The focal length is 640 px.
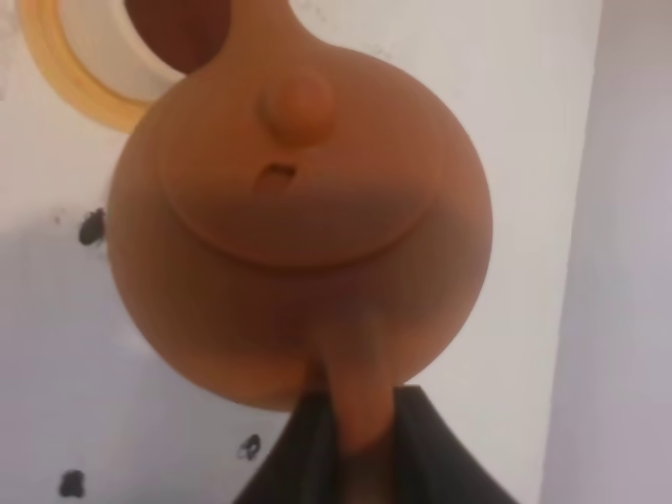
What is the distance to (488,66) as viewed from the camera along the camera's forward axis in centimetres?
35.7

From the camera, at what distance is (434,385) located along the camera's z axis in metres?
0.346

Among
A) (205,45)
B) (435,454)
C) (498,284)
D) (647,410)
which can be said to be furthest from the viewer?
(647,410)

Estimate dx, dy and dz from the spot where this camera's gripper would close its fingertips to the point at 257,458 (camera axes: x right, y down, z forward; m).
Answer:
(-0.035, 0.053, 0.141)

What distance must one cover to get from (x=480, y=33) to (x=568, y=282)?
0.190 metres

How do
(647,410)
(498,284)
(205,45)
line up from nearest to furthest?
1. (205,45)
2. (498,284)
3. (647,410)

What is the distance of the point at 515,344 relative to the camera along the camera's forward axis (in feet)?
1.328

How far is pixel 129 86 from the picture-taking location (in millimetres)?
190

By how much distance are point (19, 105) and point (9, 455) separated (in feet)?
0.339

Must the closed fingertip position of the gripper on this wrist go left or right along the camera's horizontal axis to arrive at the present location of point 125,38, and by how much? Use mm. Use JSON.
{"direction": "left", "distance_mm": 57}

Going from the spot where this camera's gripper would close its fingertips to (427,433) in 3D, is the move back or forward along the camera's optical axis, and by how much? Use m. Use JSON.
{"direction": "back", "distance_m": 0.024}

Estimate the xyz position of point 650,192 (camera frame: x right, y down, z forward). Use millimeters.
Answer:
(218, -43, 453)

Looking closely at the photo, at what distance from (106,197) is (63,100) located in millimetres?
32

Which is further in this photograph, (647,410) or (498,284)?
(647,410)

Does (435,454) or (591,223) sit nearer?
(435,454)

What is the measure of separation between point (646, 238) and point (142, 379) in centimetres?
35.8

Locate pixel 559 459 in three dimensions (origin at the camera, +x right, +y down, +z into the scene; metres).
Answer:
(0.152, 0.142, 0.445)

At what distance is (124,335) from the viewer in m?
0.216

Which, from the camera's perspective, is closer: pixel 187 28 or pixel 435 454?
pixel 435 454

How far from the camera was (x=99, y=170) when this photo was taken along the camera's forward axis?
0.205 metres

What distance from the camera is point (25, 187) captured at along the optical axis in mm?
190

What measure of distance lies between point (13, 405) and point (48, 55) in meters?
0.104

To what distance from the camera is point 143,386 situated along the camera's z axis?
0.728 ft

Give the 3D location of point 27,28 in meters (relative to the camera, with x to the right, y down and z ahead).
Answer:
(-0.089, -0.064, 0.185)

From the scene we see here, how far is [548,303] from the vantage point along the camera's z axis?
16.89 inches

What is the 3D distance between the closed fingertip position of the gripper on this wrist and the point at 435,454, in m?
0.032

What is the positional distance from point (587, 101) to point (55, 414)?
1.270ft
